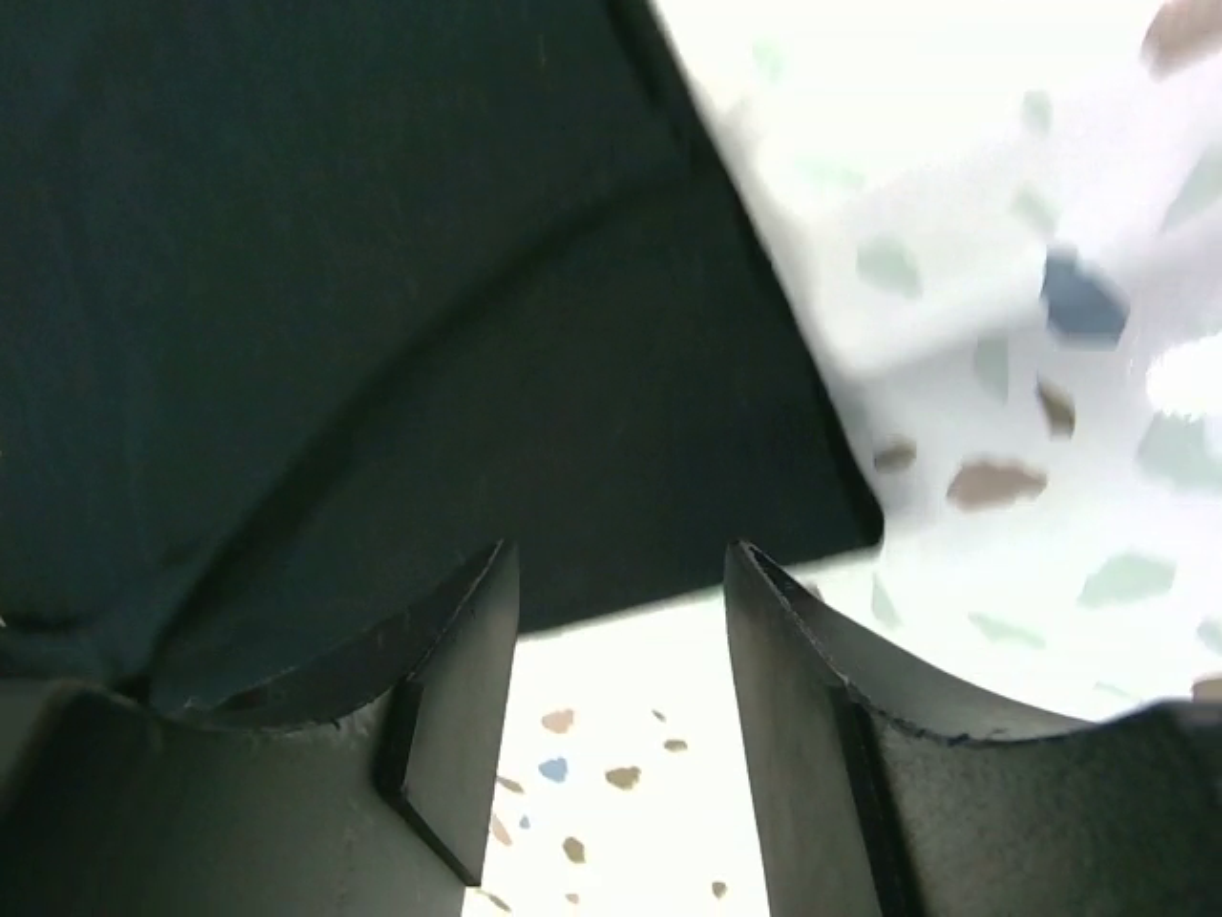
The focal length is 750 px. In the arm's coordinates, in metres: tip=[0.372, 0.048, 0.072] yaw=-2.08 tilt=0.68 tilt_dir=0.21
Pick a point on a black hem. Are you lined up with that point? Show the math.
Black hem: pixel (573, 383)
Where the gripper would land if lowered straight down: (733, 459)
Offset right in the image ≈ -0.049 m
Offset up in the image ≈ 0.015 m
Image right, in the arm's axes = (cos(yaw), sin(yaw)) = (cos(-2.08), sin(-2.08)) = (-0.487, -0.873)
Image up, in the arm's axes = (-sin(yaw), cos(yaw)) = (0.873, -0.487)
Move = offset right * image right + offset up * image up = -0.049 * (-0.487, -0.873) + 0.015 * (0.873, -0.487) = (0.037, 0.035) m
Target = tip + move = (0.372, 0.048) + (0.037, 0.035) = (0.409, 0.083) m
Distance to move = sqrt(0.037^2 + 0.035^2) = 0.051 m
Lined up (within 0.02 m)? 0.051 >= 0.02, so no
